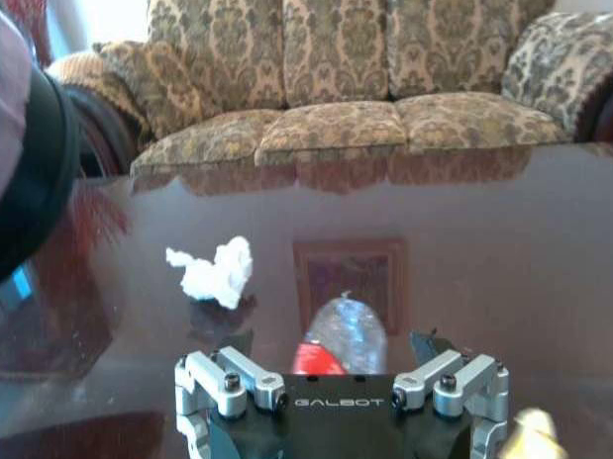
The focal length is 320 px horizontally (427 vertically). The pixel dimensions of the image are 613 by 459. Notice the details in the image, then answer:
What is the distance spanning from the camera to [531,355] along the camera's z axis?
12.44 inches

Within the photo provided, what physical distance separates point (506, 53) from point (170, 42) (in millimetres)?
1695

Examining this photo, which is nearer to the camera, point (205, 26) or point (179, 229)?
point (179, 229)

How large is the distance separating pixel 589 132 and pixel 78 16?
2754mm

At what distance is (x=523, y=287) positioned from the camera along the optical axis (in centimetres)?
39.2

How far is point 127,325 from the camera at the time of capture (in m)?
0.419

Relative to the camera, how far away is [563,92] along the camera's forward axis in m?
1.076

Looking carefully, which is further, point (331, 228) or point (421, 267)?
point (331, 228)

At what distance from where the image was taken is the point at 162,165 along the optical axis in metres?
1.282

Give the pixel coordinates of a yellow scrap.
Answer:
(532, 434)

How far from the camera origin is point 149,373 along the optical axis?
1.165ft

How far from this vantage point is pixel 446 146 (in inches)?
42.74

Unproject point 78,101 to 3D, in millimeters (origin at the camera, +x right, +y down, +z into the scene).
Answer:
(-912, -385, 1298)

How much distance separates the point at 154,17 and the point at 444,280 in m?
1.879

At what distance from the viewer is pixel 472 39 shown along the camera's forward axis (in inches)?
59.01

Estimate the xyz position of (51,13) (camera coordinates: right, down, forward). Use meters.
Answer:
(-1.649, -1.048, 2.104)

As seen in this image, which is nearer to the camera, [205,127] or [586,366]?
[586,366]

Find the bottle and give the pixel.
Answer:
[347, 326]

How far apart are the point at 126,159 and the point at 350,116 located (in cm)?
94.5
